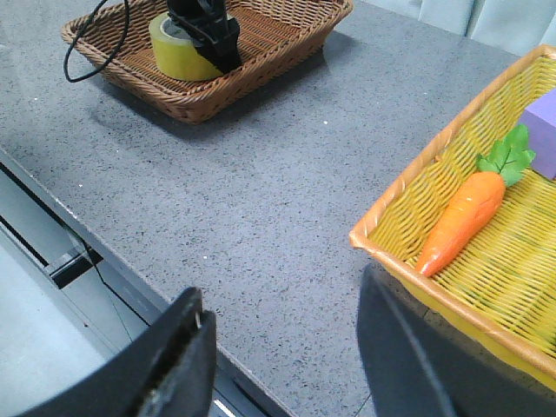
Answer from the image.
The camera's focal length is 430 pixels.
Operator: After mirroring the image left-to-right, on which side of the gripper, right or left, would the toy carrot sit?
a. left b. right
Robot: a
Operator: Would rotating the camera to the left push the purple box seen at column 539, row 115 further from the centre of view?
a. no b. yes
Robot: b
Operator: If you counted objects on each side of the photo's vertical midline, which side's count, left or right, would leave out the toy carrot?
a. left b. right
Robot: a
Operator: To hide the purple box seen at column 539, row 115, which half of the photo should you cover, the left or right?
a. right b. left
Robot: a
